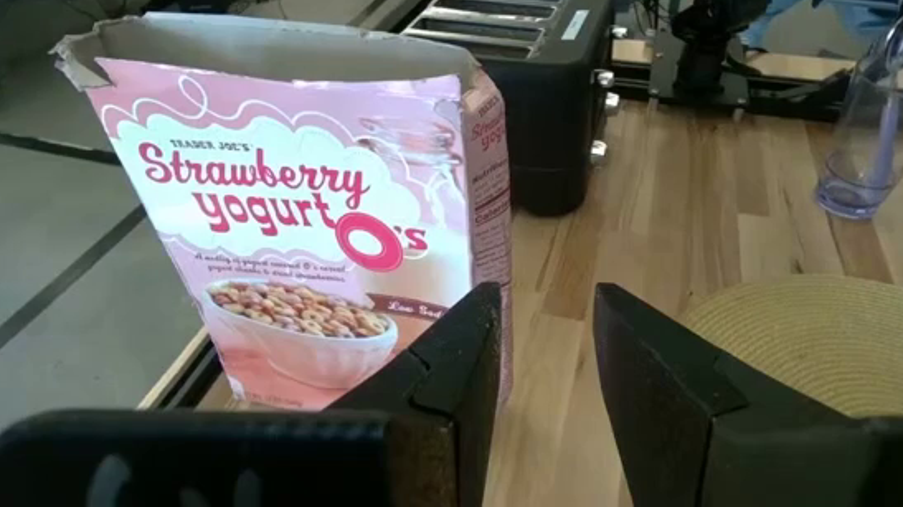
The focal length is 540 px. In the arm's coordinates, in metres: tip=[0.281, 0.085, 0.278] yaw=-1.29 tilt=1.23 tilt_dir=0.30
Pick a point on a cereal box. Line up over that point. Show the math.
Cereal box: pixel (302, 225)
Going straight down, the gripper lands: below the picture
Gap right in the picture: about -0.122 m
Gap up in the picture: about 0.139 m
Picture right, in the arm's axes = (cos(yaw), sin(yaw)) = (cos(-1.29), sin(-1.29)) = (0.277, -0.961)
Picture up, in the arm's axes = (-sin(yaw), cos(yaw)) = (0.961, 0.277)
Move = gap right * picture right + gap up * picture up = -0.122 * (0.277, -0.961) + 0.139 * (0.961, 0.277) = (0.100, 0.156) m
New position = tip + move = (0.281, 0.085) + (0.100, 0.156) = (0.381, 0.241) m
Length of the move = sqrt(0.100^2 + 0.156^2) = 0.185 m
Lined up to begin with (within 0.02 m)? 0.185 >= 0.02, so no
